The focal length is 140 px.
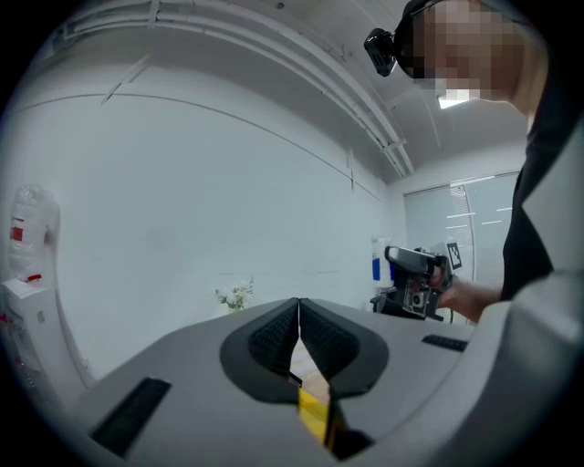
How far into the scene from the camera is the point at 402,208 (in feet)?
6.702

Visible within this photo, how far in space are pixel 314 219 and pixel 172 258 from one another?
100.0cm

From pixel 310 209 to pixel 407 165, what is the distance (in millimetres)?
2091

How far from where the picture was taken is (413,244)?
6.002 feet

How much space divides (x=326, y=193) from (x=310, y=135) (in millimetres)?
643

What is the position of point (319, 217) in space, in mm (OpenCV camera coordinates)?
(230, -125, 1162)

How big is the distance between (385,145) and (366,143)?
2.345 ft

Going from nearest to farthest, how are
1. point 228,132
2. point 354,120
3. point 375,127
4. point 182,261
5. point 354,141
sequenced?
point 182,261 < point 228,132 < point 375,127 < point 354,141 < point 354,120

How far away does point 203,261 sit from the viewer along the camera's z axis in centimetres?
65.5

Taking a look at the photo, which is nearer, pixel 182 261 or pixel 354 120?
pixel 182 261

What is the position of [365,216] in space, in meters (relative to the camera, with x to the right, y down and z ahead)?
(0.925, -0.197, 1.635)

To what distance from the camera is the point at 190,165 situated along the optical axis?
63.5cm

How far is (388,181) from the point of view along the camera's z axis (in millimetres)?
2307

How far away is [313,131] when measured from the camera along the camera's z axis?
126.5 cm

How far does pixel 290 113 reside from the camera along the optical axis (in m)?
1.110

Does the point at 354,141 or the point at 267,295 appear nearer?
the point at 267,295

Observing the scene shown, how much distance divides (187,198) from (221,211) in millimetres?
201

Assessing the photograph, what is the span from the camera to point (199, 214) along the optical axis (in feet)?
2.169

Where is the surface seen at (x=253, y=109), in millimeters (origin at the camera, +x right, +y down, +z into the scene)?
(-324, -997, 879)

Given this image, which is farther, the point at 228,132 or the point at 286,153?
the point at 286,153

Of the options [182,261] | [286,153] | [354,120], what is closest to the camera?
[182,261]

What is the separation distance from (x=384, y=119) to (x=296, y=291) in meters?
1.991

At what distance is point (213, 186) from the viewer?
71.3 cm
